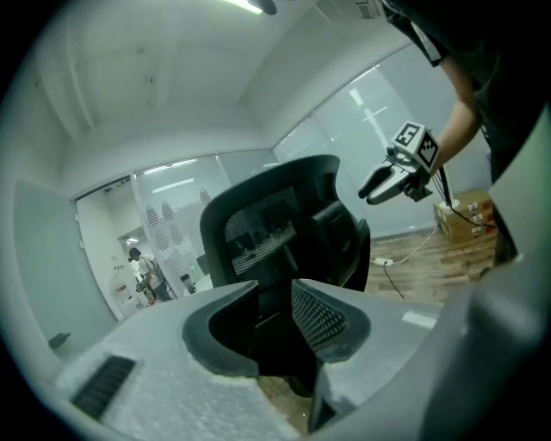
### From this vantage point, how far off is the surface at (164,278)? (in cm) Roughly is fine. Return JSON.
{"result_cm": 118}

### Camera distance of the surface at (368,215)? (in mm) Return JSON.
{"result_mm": 1875}

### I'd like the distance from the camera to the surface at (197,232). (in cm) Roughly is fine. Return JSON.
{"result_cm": 154}

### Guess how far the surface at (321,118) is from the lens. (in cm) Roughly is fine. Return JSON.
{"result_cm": 175}

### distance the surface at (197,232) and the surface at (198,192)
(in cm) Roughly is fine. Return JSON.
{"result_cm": 55}

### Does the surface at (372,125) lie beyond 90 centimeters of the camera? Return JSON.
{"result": true}

